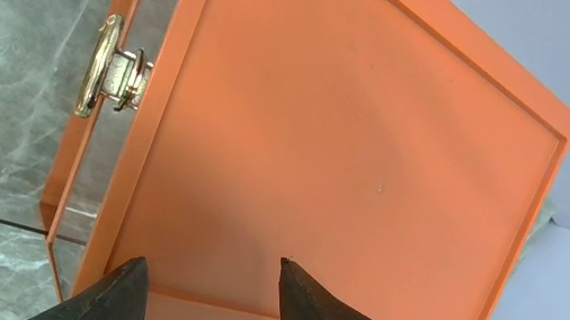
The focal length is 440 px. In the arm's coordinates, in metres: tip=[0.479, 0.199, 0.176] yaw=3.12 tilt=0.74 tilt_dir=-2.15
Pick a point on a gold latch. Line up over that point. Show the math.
Gold latch: pixel (110, 63)
Where the gripper would land: (195, 255)
Offset right in the picture ≈ -0.020 m
Offset up in the picture ≈ 0.068 m
Picture right, in the arm's axes = (cos(yaw), sin(yaw)) = (cos(3.12), sin(3.12)) = (-1.000, 0.022)
Picture up, in the arm's axes = (-sin(yaw), cos(yaw)) = (-0.022, -1.000)
Move = offset right * picture right + offset up * picture up = -0.020 * (-1.000, 0.022) + 0.068 * (-0.022, -1.000) = (0.019, -0.068) m
New position = tip + move = (0.479, 0.199) + (0.019, -0.068) = (0.498, 0.131) m
Length of the move = sqrt(0.019^2 + (-0.068)^2) = 0.071 m
Lined up before moving (within 0.02 m)? 0.071 >= 0.02, so no
